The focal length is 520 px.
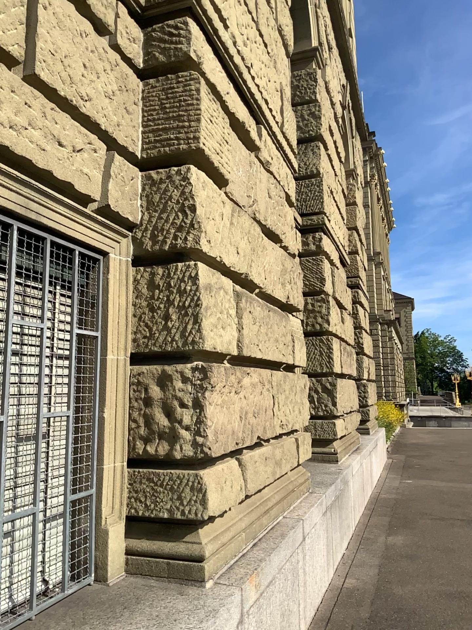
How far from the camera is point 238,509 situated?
2801mm

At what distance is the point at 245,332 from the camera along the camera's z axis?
315 centimetres

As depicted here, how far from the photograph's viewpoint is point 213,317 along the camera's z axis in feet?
8.91

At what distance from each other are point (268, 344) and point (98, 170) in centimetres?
169

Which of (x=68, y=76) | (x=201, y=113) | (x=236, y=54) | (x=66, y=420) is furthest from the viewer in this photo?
(x=236, y=54)

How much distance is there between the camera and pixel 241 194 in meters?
3.44

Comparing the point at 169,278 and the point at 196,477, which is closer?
the point at 196,477

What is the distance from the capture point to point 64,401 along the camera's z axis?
236cm

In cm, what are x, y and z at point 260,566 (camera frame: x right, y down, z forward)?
(13, 134, 272)

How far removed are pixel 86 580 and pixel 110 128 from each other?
209 cm

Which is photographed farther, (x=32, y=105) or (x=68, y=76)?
(x=68, y=76)

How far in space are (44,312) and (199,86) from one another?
148 centimetres

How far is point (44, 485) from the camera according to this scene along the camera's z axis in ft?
7.40

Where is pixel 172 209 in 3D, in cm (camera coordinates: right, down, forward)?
(-32, -50, 264)

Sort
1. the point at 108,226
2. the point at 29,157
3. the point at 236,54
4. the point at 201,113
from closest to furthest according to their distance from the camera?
the point at 29,157, the point at 108,226, the point at 201,113, the point at 236,54

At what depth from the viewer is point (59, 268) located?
2.30 metres

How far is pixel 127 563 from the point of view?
95.5 inches

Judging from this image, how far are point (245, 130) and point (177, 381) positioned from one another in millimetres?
1967

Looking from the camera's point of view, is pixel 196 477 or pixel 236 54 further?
pixel 236 54

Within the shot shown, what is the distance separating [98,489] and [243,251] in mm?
1637

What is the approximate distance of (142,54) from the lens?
2770 mm

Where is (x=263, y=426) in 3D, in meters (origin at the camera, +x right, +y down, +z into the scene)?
(0.18, 0.74, 3.30)

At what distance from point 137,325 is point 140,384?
288 mm
